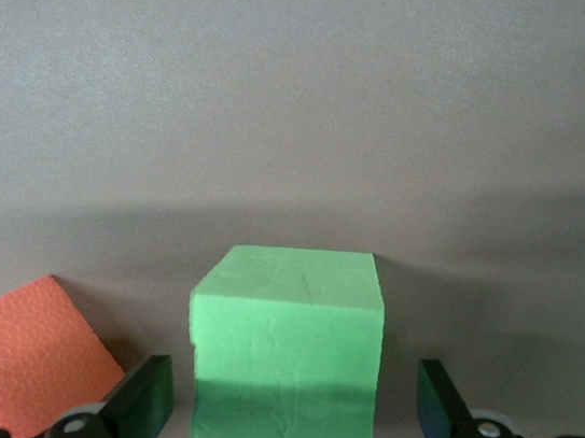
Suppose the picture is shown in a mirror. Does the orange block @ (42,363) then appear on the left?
No.
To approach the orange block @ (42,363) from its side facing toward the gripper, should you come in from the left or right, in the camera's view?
Right.
